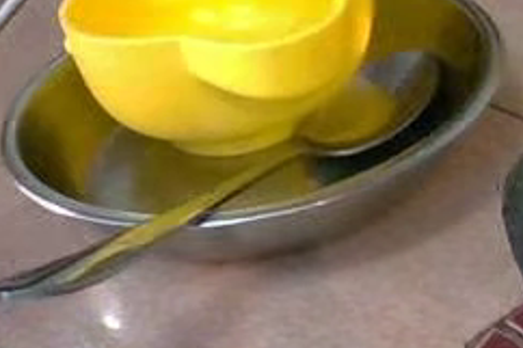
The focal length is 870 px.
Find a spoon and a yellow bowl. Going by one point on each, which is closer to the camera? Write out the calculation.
Spoon: pixel (392, 89), depth ≈ 27.5 cm
Yellow bowl: pixel (204, 57), depth ≈ 24.0 cm
Compare the depths: 24.0 < 27.5
Closer: yellow bowl
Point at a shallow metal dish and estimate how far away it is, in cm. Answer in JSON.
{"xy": [106, 176], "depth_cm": 28.6}
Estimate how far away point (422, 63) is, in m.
0.278
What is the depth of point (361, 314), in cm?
21.6
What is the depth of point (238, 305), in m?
0.230
